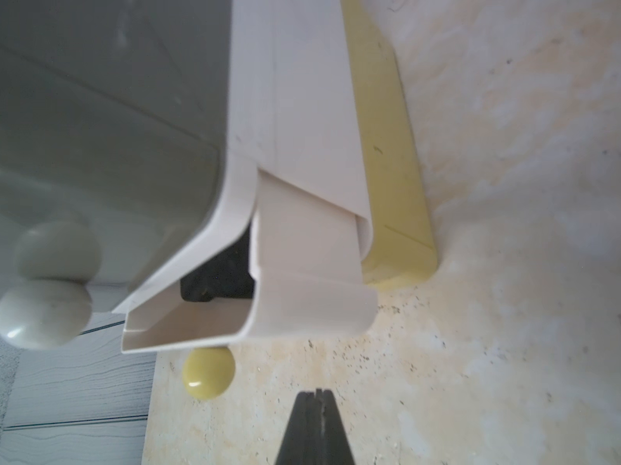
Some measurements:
The camera's distance to point (32, 314) comes out to 101 millimeters.
Relative to the camera, point (292, 158) sits at a depth of 89 millimeters.
Along the camera's viewing axis, point (138, 253) is 88 millimeters out.
Measured from the camera, point (361, 228) is 118 millimeters away.
In camera coordinates, point (319, 54) has a depth of 122 millimeters.
Seen from the camera, point (295, 192) lies at a depth of 90 millimeters.
Seen from the camera, point (322, 71) lies at a depth of 120 millimeters.
The direct distance between point (138, 253) and point (32, 314) works out to 57 millimeters.
